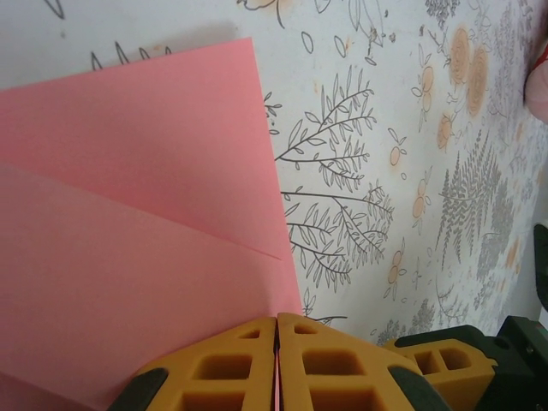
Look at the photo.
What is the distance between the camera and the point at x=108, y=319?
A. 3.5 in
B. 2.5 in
B
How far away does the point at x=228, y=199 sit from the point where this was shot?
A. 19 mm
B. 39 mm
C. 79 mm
C
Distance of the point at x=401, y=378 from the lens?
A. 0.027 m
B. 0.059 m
B
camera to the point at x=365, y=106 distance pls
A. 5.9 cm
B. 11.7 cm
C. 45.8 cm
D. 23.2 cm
B
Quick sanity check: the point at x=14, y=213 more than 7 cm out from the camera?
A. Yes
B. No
B
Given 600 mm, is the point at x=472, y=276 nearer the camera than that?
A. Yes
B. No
A
